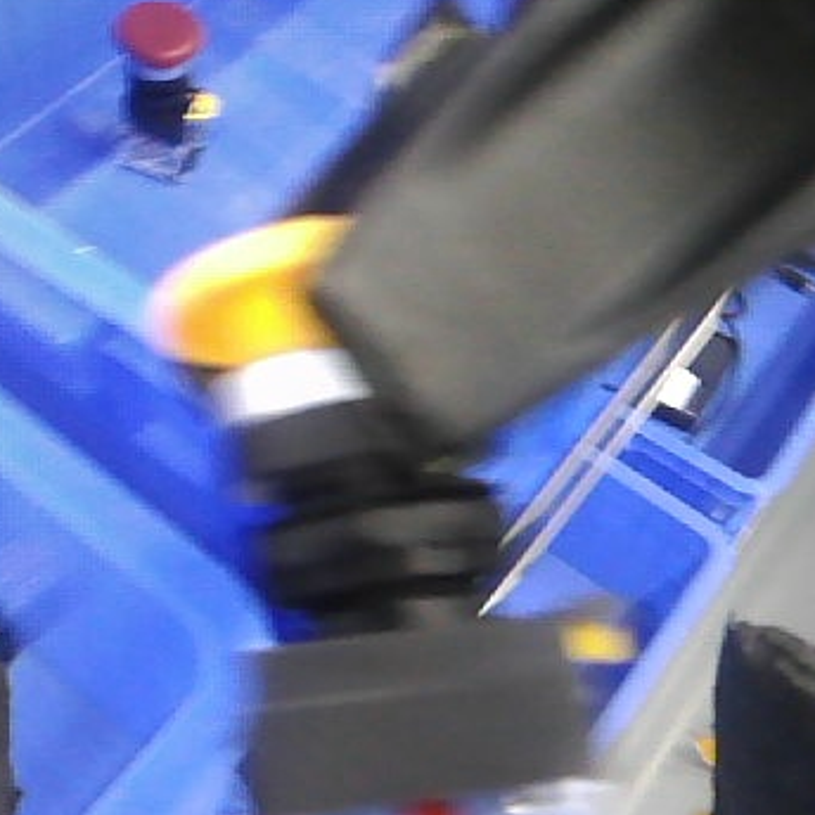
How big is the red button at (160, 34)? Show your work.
Actual size ≈ 4.1 cm
Edge pixels: (114, 34), (204, 34)
Size in the image = 204 − 114 = 90 px
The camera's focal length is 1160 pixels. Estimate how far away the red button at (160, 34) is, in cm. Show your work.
Depth = focal length × actual size ÷ size in the image = 1160 × 4.1 ÷ 90 = 52.8 cm
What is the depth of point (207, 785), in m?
0.256
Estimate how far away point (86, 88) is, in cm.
57.5
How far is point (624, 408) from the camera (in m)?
0.516
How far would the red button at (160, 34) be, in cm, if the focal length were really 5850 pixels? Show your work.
Depth = focal length × actual size ÷ size in the image = 5850 × 4.1 ÷ 90 = 266.5 cm
